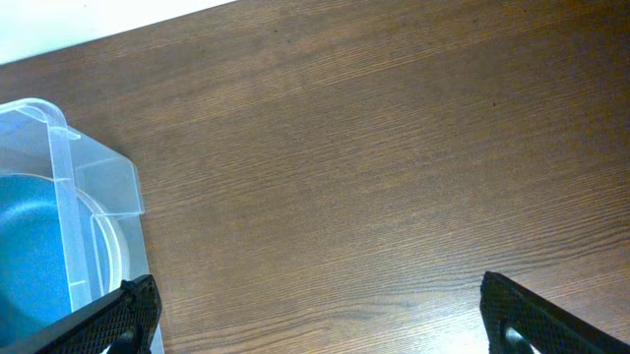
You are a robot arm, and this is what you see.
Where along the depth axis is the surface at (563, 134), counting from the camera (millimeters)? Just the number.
370

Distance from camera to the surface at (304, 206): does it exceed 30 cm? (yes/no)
Yes

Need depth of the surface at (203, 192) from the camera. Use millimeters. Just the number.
377

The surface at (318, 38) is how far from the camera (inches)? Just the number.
15.8

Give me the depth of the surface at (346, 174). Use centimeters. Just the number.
37.3

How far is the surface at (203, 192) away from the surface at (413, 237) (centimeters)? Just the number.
24.9

